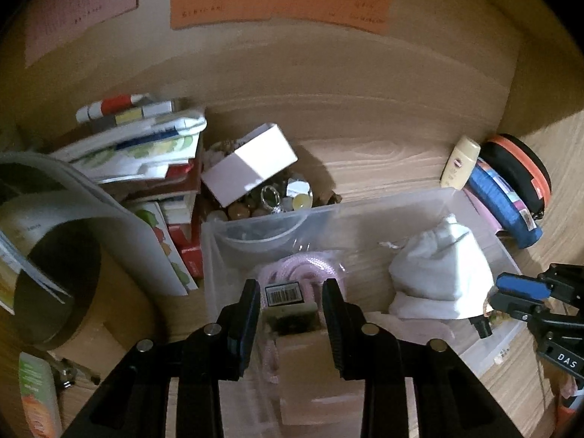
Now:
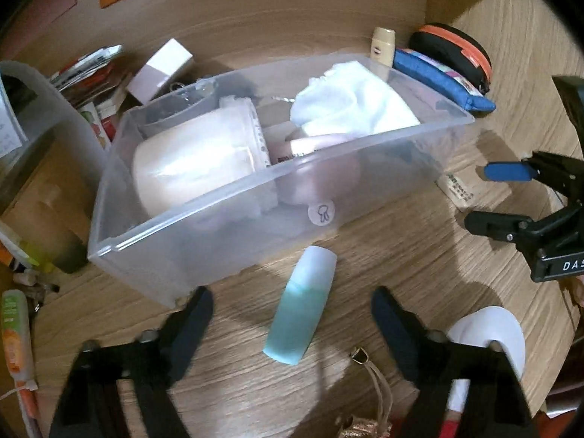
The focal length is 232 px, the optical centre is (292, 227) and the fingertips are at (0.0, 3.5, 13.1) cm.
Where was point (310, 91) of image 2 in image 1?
[422, 254]
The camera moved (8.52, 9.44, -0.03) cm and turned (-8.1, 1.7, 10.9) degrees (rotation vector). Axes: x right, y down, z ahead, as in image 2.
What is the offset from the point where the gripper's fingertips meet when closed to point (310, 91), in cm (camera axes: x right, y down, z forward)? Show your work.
In image 1: (422, 254)
Lens distortion: too large to triangulate
Depth by eye: about 17.0 cm
Right of the camera: about 1.5 cm
Down from the camera: about -11.4 cm
From the fingertips = (right, down, depth) - fingertips = (1.5, -11.4, 17.0) - (0.0, 3.5, 13.1) = (1.5, -14.9, 3.9) cm
Between the fingers? no
